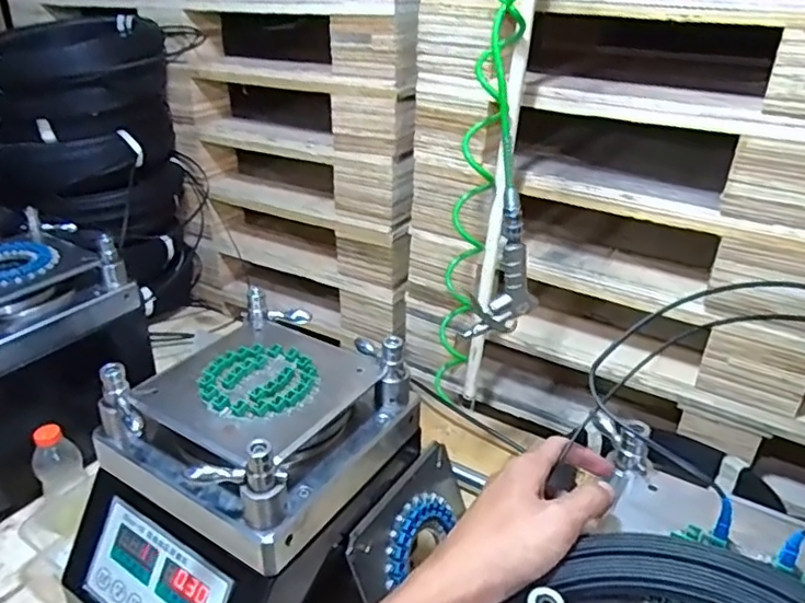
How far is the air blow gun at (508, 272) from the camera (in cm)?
72.8
